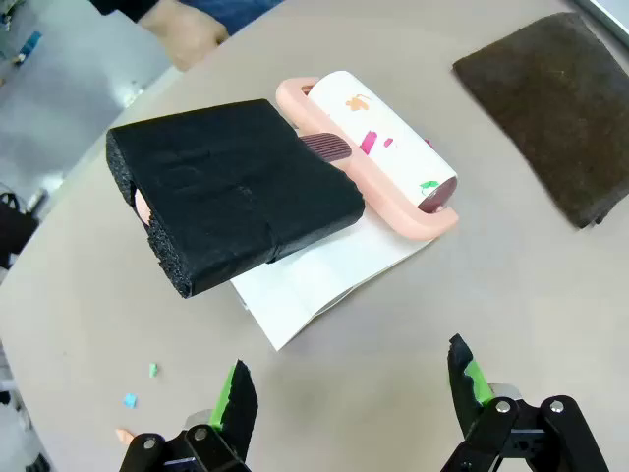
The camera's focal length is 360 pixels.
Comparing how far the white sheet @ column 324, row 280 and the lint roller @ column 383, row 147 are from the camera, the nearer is the white sheet.
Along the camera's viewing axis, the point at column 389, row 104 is 264 mm out.
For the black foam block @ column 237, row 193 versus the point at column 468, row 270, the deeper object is the point at column 468, row 270.
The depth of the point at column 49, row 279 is 298 mm.
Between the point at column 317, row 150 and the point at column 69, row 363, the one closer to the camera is the point at column 317, row 150.
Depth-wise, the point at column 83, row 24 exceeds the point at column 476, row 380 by 913 mm.
